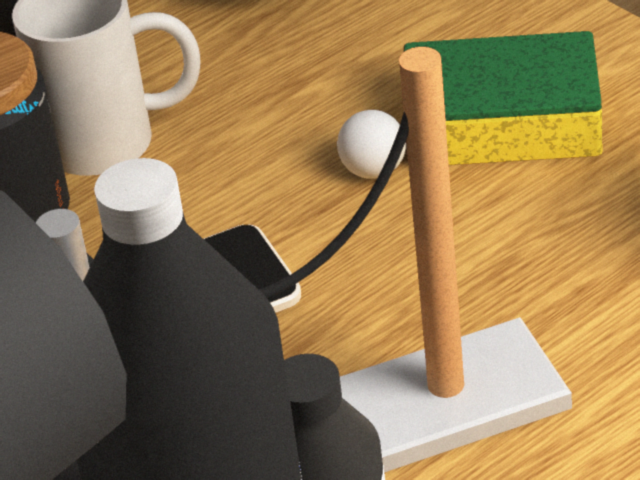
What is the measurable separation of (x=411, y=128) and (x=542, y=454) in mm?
197

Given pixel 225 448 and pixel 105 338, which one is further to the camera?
pixel 225 448

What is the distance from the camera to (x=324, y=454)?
939 mm

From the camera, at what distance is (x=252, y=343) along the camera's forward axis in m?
0.815

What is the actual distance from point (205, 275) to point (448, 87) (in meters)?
0.486

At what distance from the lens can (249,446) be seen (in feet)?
2.715

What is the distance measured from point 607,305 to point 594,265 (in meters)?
0.033

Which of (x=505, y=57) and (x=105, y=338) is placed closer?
(x=105, y=338)

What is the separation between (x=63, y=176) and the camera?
1.255 meters

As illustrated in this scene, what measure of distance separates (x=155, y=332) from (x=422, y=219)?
262mm

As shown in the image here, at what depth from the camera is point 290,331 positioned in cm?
117.6

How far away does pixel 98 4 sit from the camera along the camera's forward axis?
129.0 cm

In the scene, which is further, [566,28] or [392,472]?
[566,28]

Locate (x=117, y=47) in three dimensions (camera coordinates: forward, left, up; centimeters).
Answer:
(125.2, 11.7, 11.1)

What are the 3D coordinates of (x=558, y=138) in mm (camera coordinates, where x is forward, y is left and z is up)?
(1254, -138, 59)

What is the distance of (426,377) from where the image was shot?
1.118 meters

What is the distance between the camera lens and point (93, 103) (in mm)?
1262
